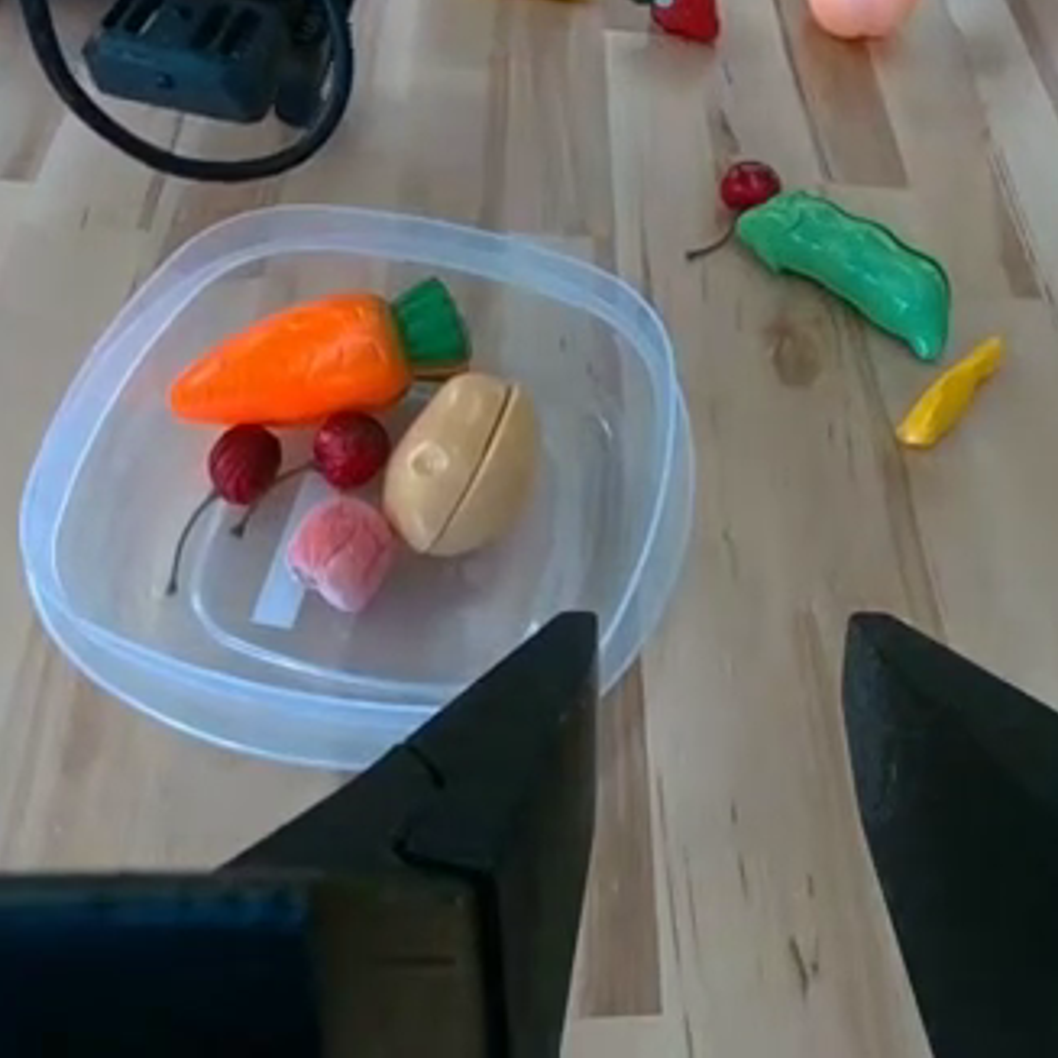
**Question:** Of the green pepper @ column 807, row 237 or the carrot, which one would someone be wrong to call the one on the left in this photo?
**Answer:** The green pepper

**Question:** In top-left-origin pixel coordinates, is the y of the tupperware minus the y of the green pepper @ column 807, row 237 positive or negative?
**Answer:** Positive

**Question:** Would you advise leaving a bigger empty area for the tupperware than for the carrot on a desk?
**Answer:** Yes

**Question:** If the tupperware were laid flat and centered on top of the carrot, would it overhang the edges?
**Answer:** Yes

**Question:** Which is nearer to bumping into the top border of the picture: the tupperware or the red cherry @ column 354, row 444?
**Answer:** The red cherry

